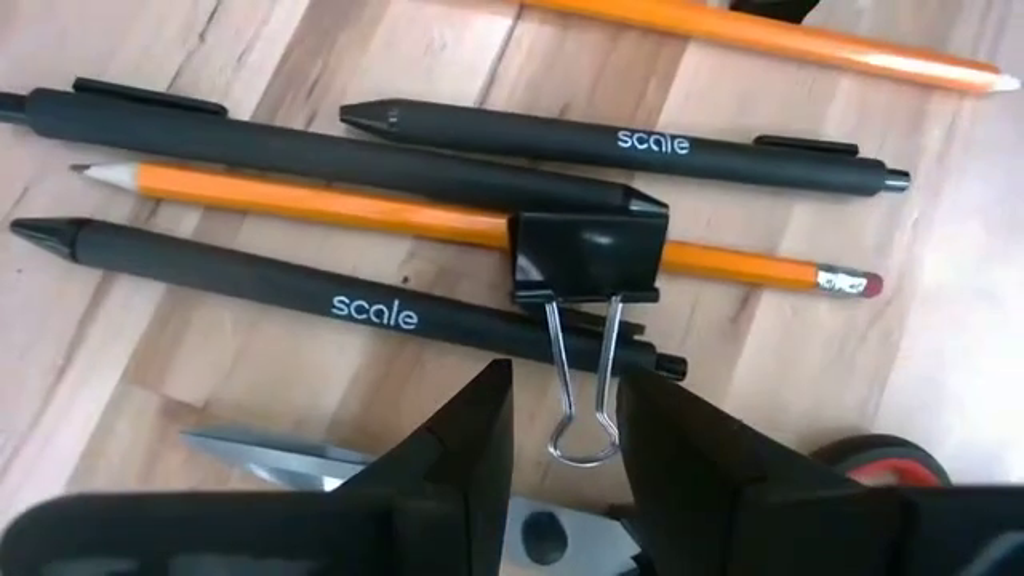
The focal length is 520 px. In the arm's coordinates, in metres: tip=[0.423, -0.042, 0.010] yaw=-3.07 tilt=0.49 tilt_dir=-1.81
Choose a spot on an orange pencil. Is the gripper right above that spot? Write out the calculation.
Orange pencil: at (165, 183)
Spot straight below the gripper: (564, 374)
Gap right in the image ≈ -0.085 m
Gap up in the image ≈ 0.040 m
Image right, in the arm's axes = (cos(yaw), sin(yaw)) = (cos(-3.07), sin(-3.07)) = (-0.997, -0.072)
Image up, in the arm's axes = (-sin(yaw), cos(yaw)) = (0.072, -0.997)
Move = gap right × image right + gap up × image up = -0.085 × (-0.997, -0.072) + 0.040 × (0.072, -0.997) = (0.088, -0.034) m
Target = tip + move = (0.423, -0.042) + (0.088, -0.034) = (0.511, -0.076) m
Distance to move = √(0.088² + (-0.034)²) = 0.094 m
Lined up (within 0.02 m)? 0.094 ≥ 0.02, so no
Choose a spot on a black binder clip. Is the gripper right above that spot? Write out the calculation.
Black binder clip: at (584, 250)
Spot straight below the gripper: (564, 374)
Gap right in the image ≈ 0.002 m
Gap up in the image ≈ 0.026 m
Image right, in the arm's axes = (cos(yaw), sin(yaw)) = (cos(-3.07), sin(-3.07)) = (-0.997, -0.072)
Image up, in the arm's axes = (-sin(yaw), cos(yaw)) = (0.072, -0.997)
Move = gap right × image right + gap up × image up = 0.002 × (-0.997, -0.072) + 0.026 × (0.072, -0.997) = (0.000, -0.026) m
Target = tip + move = (0.423, -0.042) + (0.000, -0.026) = (0.423, -0.068) m
Distance to move = √(0.000² + (-0.026)²) = 0.026 m
Lined up (within 0.02 m)? 0.026 ≥ 0.02, so no
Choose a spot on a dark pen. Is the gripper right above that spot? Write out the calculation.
Dark pen: at (788, 162)
Spot straight below the gripper: (564, 374)
Gap right in the image ≈ 0.058 m
Gap up in the image ≈ 0.052 m
Image right, in the arm's axes = (cos(yaw), sin(yaw)) = (cos(-3.07), sin(-3.07)) = (-0.997, -0.072)
Image up, in the arm's axes = (-sin(yaw), cos(yaw)) = (0.072, -0.997)
Move = gap right × image right + gap up × image up = 0.058 × (-0.997, -0.072) + 0.052 × (0.072, -0.997) = (-0.054, -0.056) m
Target = tip + move = (0.423, -0.042) + (-0.054, -0.056) = (0.369, -0.098) m
Distance to move = √((-0.054)² + (-0.056)²) = 0.078 m
Lined up (within 0.02 m)? 0.078 ≥ 0.02, so no
